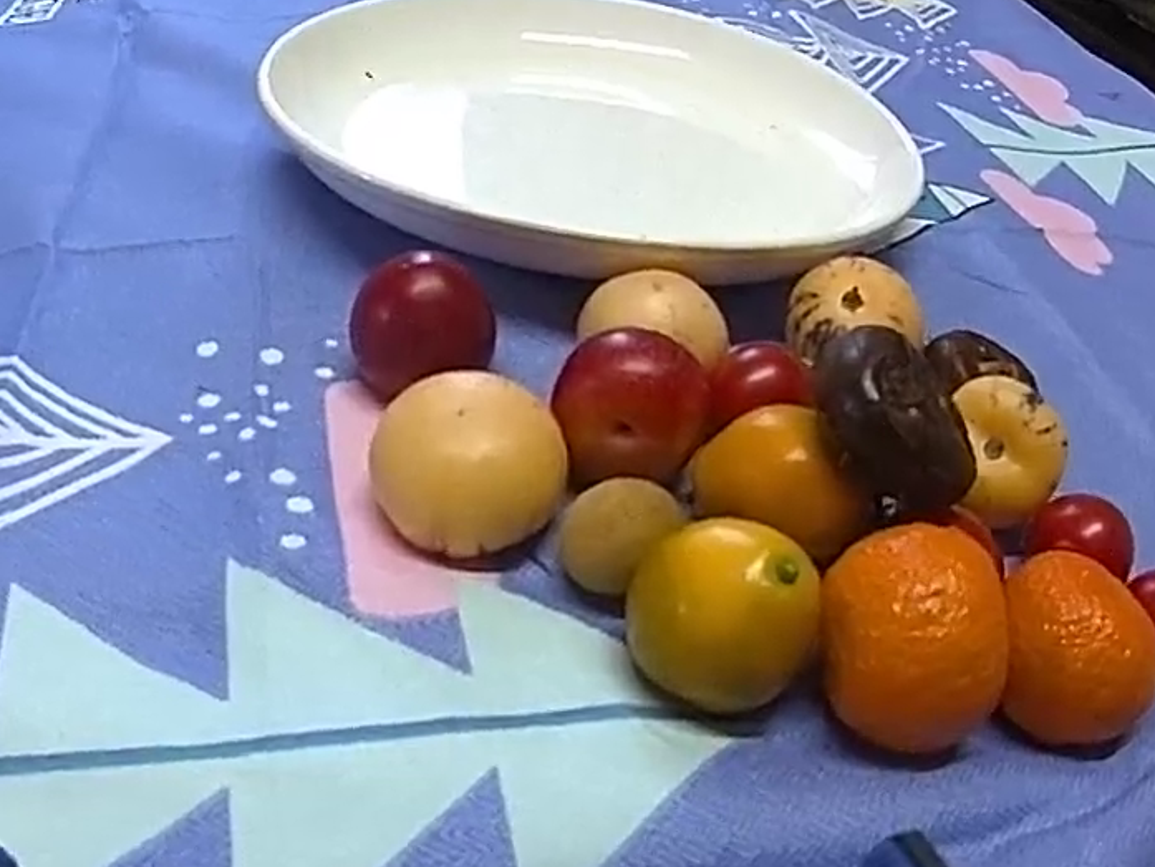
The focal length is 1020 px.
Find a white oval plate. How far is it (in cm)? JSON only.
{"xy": [521, 126], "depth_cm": 38.9}
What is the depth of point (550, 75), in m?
0.427
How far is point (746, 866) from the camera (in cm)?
17.7
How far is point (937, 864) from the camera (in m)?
0.094
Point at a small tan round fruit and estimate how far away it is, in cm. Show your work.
Pixel: (466, 456)
Endpoints: (370, 464), (565, 464)
Apparent size = 565 - 370 = 195 px
Real size ≈ 4.5 cm
Distance = focal length × real size / apparent size = 1020 × 4.5 / 195 = 23.5 cm
